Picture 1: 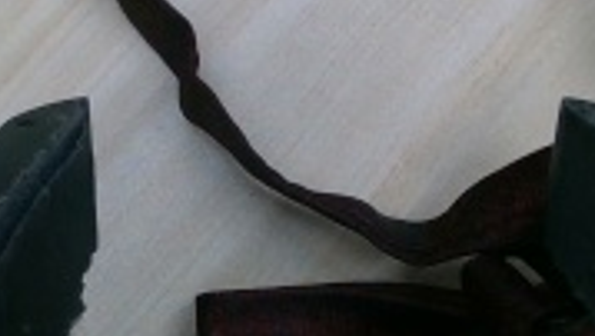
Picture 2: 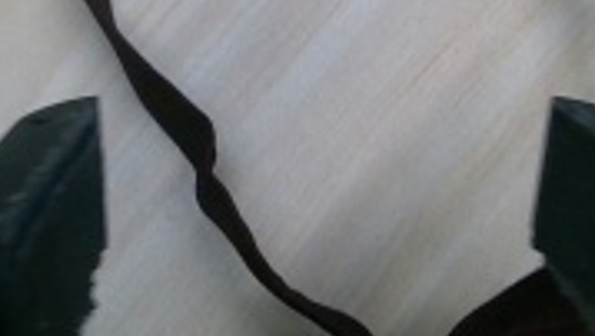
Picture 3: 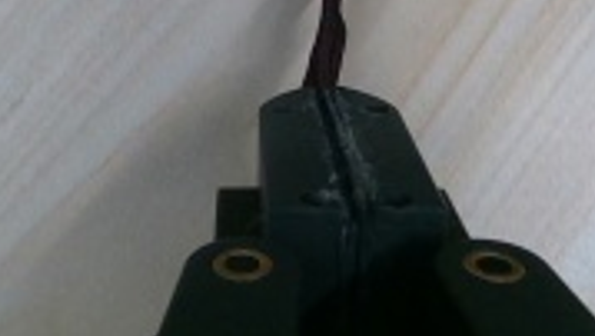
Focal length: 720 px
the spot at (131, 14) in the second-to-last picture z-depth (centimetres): 16.5
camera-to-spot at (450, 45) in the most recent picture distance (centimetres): 12.7
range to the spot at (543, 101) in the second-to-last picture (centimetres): 15.7
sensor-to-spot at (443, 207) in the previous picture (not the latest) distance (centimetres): 15.1
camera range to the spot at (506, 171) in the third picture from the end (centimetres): 13.4
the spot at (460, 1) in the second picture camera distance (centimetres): 16.4
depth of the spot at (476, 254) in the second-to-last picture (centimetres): 14.8
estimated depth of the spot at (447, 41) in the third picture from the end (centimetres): 15.0
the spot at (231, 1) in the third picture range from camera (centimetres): 12.6
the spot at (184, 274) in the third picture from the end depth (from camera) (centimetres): 13.6
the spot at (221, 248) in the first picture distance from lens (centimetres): 13.7
